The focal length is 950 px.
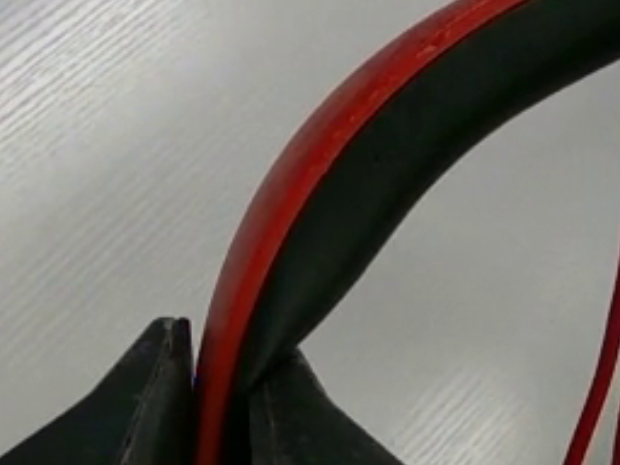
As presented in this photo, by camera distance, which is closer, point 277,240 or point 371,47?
point 277,240

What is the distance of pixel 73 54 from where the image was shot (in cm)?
39.4

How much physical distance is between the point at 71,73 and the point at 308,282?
30.1cm

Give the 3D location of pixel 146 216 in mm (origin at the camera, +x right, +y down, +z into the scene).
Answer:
(-68, -6, 392)

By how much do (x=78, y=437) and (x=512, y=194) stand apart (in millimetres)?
382

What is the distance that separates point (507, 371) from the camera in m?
0.436

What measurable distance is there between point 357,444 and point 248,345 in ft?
0.083

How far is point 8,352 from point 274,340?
0.890 ft

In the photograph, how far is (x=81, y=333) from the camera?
1.224ft

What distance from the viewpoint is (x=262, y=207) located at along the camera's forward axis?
0.391 ft

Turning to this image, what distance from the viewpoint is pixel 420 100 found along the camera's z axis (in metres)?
0.118

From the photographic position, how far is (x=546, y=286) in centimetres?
45.1

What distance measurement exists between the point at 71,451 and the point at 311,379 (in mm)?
34

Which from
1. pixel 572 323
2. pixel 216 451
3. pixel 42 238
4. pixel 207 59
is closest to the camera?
pixel 216 451

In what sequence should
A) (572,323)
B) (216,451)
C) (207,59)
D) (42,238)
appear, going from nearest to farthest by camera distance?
(216,451)
(42,238)
(207,59)
(572,323)

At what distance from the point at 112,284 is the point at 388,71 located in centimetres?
28.2

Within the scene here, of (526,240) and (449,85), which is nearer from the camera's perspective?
(449,85)

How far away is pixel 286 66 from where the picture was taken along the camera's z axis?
427 millimetres

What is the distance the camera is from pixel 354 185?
118 millimetres

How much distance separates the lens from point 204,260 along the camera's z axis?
39.7 cm

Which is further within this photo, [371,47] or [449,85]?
[371,47]

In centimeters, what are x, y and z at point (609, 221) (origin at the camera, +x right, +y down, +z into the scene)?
(14.5, -0.5, 47.1)

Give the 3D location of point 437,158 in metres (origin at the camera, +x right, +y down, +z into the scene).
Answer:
(0.016, -0.009, 0.122)
